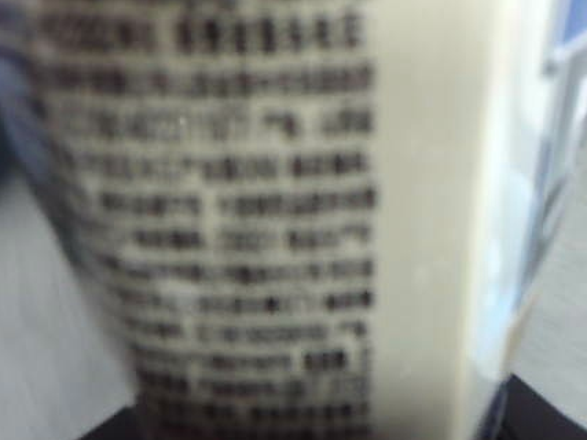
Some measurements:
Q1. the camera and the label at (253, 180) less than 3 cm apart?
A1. Nope

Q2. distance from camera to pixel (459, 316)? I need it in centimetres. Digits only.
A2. 6.1

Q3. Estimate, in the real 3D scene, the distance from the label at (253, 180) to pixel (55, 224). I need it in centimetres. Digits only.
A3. 2.3

